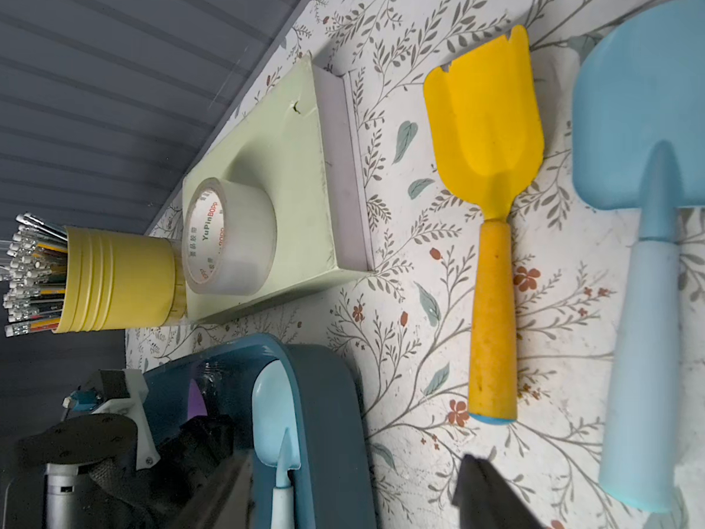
**For alignment with the light blue shovel at (674, 81), how much vertical motion in the tool frame does the gripper need? Measure in mm. No need to be exact.**
up by 73 millimeters

**How far apart are the jaw tips and the yellow shovel at (480, 104)? Measure in mm. No need to be exact.**
213 millimeters

**What's the approach distance from the fingertips to the yellow pencil cup? Measure in mm. No need to be exact.**
327 millimeters

